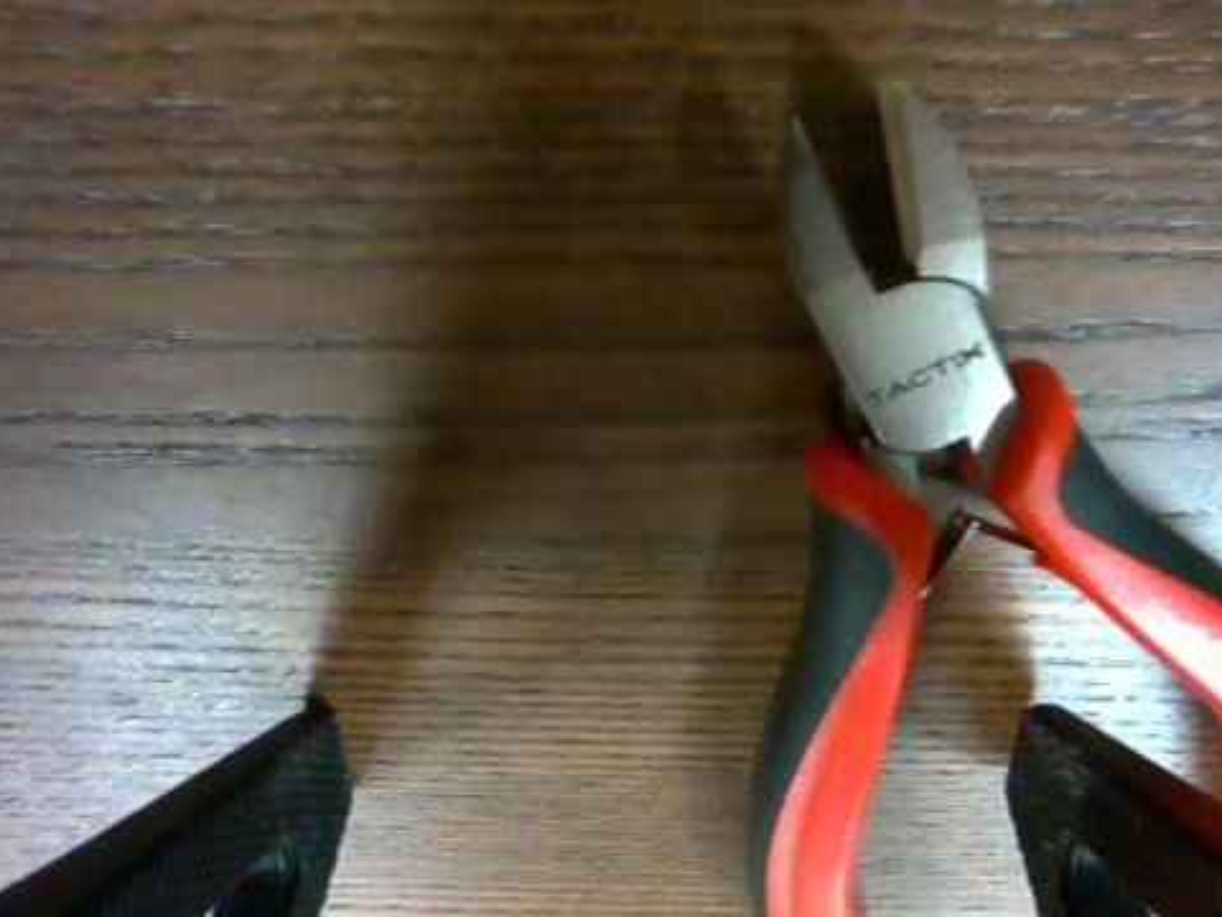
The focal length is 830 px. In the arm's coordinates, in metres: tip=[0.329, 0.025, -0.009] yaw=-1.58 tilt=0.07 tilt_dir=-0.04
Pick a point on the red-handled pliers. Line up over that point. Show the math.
Red-handled pliers: at (945, 403)
Where the gripper would land: (676, 737)
Gap right in the picture ≈ 0.024 m
Gap up in the picture ≈ 0.044 m
Picture right, in the arm's axes = (cos(yaw), sin(yaw)) = (cos(-1.58), sin(-1.58)) = (-0.009, -1.000)
Picture up, in the arm's axes = (-sin(yaw), cos(yaw)) = (1.000, -0.009)
Move = gap right × picture right + gap up × picture up = 0.024 × (-0.009, -1.000) + 0.044 × (1.000, -0.009) = (0.044, -0.024) m
New position = tip + move = (0.329, 0.025) + (0.044, -0.024) = (0.373, 0.001) m
Distance to move = √(0.044² + (-0.024)²) = 0.050 m
Lined up already (within 0.02 m)? 0.050 ≥ 0.02, so no
